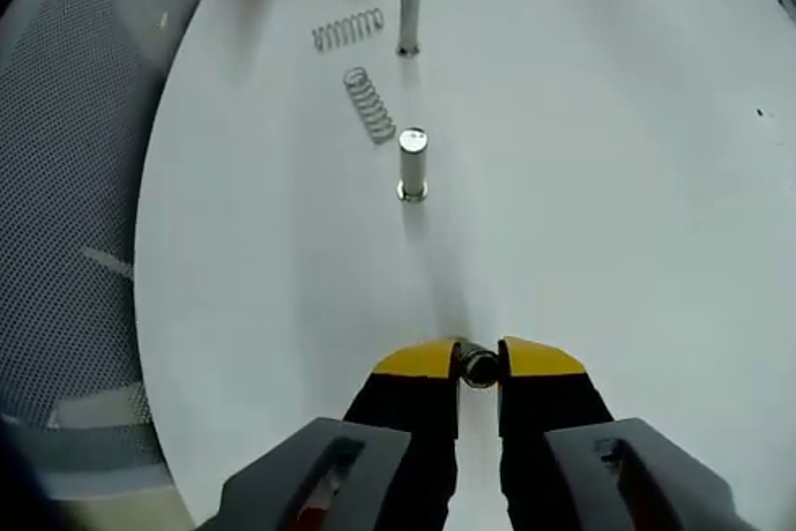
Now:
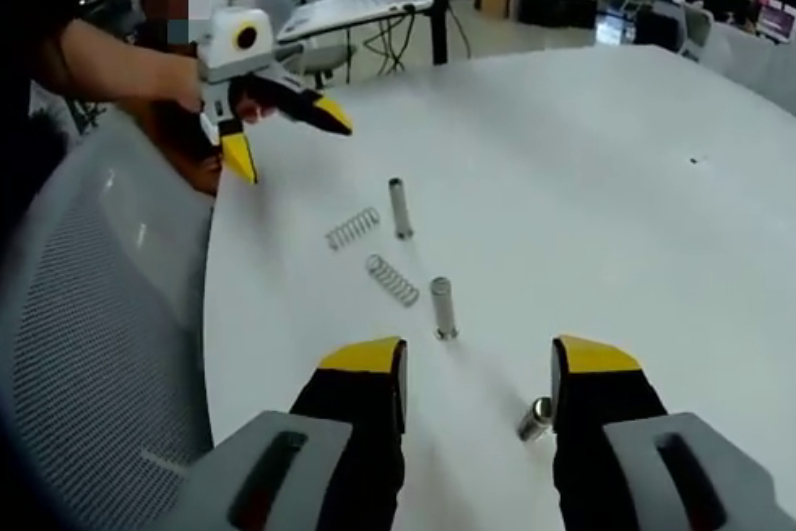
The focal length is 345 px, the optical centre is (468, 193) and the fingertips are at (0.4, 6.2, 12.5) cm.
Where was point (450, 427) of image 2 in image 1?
[388, 312]
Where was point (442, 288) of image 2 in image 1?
[417, 143]
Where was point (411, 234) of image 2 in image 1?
[416, 52]
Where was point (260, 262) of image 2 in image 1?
[234, 51]
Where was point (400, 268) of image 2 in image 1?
[383, 93]
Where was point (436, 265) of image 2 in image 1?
[431, 99]
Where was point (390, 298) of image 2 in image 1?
[361, 126]
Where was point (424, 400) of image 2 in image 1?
[366, 266]
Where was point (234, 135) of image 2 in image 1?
out of view
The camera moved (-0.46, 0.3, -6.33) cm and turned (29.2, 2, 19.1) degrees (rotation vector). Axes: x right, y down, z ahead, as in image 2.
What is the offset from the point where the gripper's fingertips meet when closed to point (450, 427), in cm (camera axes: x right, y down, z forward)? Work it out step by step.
In image 1: (388, 312)
Lens distortion: too large to triangulate
Estimated depth ≈ 17.4 cm
Right of the camera ≈ -1.1 cm
Down from the camera ≈ 14.3 cm
From the fingertips = (right, down, depth) − fingertips = (-1.1, 14.3, 17.4) − (0.4, 6.2, 12.5) = (-1.5, 8.1, 4.9) cm
Between the fingers? no
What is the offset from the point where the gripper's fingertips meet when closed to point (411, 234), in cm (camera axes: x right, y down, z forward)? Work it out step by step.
In image 1: (416, 52)
Lens distortion: too large to triangulate
Estimated depth ≈ 30.5 cm
Right of the camera = (x − centre x) × depth ÷ focal length = (411 − 468) × 30.5 ÷ 345 = -5.0 cm
Down from the camera = (y − centre y) × depth ÷ focal length = (234 − 193) × 30.5 ÷ 345 = 3.6 cm
From the fingertips = (right, down, depth) − fingertips = (-5.0, 3.6, 30.5) − (0.4, 6.2, 12.5) = (-5.4, -2.6, 18.0) cm
Between the fingers? no
